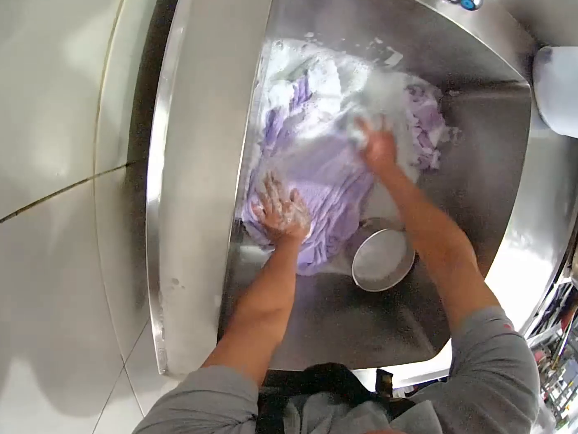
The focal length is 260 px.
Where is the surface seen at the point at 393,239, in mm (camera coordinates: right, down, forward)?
(233, 51, 537)

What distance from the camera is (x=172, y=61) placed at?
18.1cm

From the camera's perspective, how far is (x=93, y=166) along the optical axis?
184 millimetres

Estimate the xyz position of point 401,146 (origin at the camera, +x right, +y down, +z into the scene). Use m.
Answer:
(0.263, -0.158, 0.533)

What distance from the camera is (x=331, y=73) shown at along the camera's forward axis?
18.53 inches

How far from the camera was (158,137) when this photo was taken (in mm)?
204

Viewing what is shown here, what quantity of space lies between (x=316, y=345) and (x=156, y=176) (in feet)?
1.250

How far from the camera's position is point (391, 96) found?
488 millimetres

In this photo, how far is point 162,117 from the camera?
0.198 meters

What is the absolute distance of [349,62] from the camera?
0.464 m

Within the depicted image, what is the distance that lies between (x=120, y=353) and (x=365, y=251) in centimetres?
51.7

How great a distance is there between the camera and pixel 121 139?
0.223 meters

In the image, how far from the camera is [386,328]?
0.467 meters

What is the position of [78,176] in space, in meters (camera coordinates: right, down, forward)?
(-0.184, -0.034, 0.166)

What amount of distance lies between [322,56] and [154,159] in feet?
1.382
